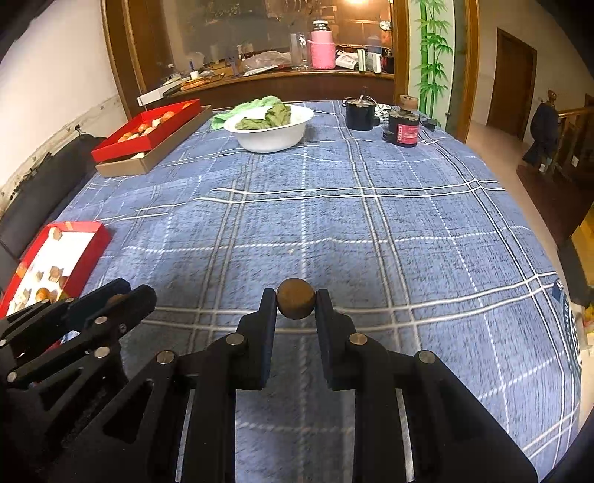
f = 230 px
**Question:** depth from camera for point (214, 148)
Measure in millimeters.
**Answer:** Its depth is about 397 mm.

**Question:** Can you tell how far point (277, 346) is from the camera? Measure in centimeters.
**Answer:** Roughly 14.9 cm.

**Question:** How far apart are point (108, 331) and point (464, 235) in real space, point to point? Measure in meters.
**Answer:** I'd say 0.301 m.

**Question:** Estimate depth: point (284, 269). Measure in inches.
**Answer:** That's 7.7 in.

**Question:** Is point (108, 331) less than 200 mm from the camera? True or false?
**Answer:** True

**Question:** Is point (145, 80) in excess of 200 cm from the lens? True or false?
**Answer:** False

